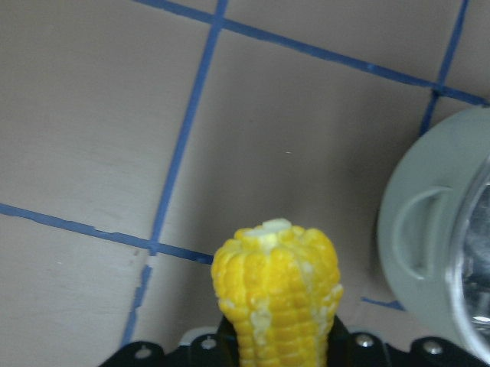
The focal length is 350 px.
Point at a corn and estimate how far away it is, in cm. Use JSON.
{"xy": [276, 275], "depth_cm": 11.3}
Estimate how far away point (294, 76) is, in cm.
36.8
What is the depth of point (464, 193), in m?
0.258
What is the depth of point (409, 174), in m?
0.346
